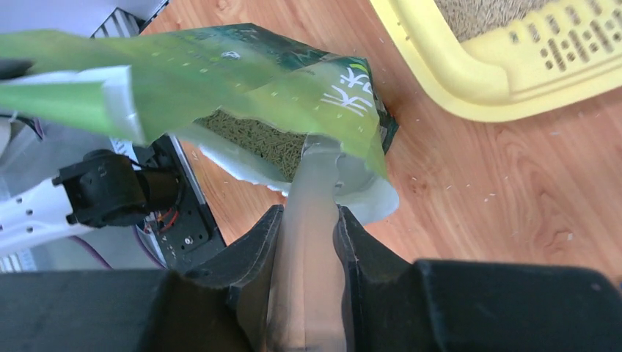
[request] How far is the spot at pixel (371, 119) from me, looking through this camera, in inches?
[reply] 6.9 inches
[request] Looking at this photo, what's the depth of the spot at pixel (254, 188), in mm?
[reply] 434 millimetres
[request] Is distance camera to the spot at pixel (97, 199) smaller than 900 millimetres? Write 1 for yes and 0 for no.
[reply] 1
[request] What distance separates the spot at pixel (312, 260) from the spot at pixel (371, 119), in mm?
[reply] 100 millimetres
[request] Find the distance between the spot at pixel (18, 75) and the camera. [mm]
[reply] 126 millimetres
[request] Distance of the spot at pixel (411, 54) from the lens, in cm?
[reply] 26.7 centimetres
